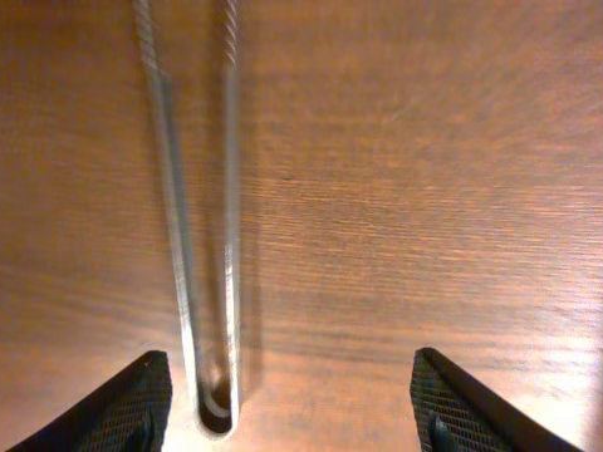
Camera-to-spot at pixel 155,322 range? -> about 22.0 cm
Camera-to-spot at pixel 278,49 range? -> about 17.9 cm
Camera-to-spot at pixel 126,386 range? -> about 7.3 cm
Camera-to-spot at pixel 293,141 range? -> about 18.8 cm
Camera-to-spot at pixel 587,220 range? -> about 18.0 cm
